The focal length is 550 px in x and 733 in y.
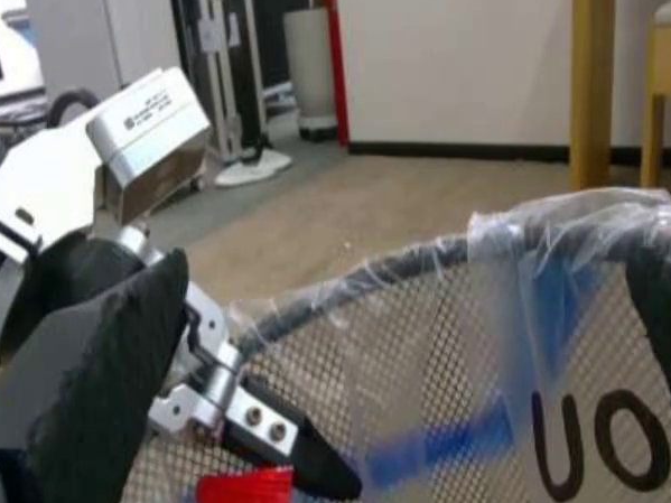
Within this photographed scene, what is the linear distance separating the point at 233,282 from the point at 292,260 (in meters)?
0.179

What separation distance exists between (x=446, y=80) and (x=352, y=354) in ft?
6.423

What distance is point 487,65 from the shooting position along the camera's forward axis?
6.434ft

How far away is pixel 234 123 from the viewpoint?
257.2cm

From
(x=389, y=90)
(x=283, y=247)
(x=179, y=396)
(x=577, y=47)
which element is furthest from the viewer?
(x=389, y=90)

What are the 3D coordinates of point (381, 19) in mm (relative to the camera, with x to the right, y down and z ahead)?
(185, -693, 2179)

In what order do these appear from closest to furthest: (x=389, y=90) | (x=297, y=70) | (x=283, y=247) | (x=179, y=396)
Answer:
1. (x=179, y=396)
2. (x=283, y=247)
3. (x=389, y=90)
4. (x=297, y=70)

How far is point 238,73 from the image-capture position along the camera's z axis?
2.559 m

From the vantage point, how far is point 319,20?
252.0 cm

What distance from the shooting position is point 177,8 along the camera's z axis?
8.475ft

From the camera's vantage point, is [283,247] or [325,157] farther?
[325,157]

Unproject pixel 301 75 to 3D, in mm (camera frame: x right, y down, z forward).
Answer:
(-157, -633, 2641)

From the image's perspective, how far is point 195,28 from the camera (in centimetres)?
248.4

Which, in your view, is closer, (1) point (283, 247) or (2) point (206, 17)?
(1) point (283, 247)

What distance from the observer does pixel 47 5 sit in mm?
2151

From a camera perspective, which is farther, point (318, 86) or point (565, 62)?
point (318, 86)

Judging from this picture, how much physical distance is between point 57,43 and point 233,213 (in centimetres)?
86.7

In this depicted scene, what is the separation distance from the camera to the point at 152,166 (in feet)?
0.745

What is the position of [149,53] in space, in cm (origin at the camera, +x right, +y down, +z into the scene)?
(-70.1, -56.4, 211.7)

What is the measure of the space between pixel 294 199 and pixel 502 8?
2.952 feet

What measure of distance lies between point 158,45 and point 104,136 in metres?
2.083

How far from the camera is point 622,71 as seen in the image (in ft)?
5.543

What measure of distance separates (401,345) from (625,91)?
1.773 metres
